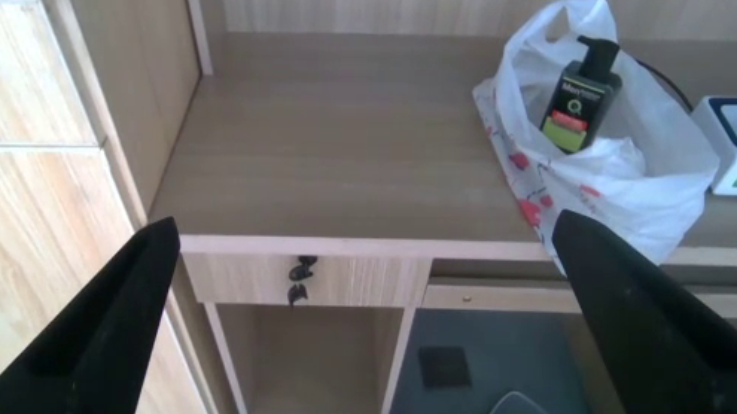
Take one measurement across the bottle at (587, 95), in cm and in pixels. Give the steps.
Physical size ≈ 5.6 cm
Endpoints: (559, 83), (607, 105)
Size in the image = √((607 − 559)² + (105 − 83)²) = 53 px
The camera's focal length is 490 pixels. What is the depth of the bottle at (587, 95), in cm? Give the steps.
Distance from the camera = focal length × physical size / size in the image = 490 × 5.6 / 53 = 51.8 cm
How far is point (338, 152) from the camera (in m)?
0.568
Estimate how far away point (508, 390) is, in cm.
103.5
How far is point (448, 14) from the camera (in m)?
0.715
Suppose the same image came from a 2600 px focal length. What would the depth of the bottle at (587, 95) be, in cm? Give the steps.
Distance from the camera = focal length × physical size / size in the image = 2600 × 5.6 / 53 = 274.7 cm
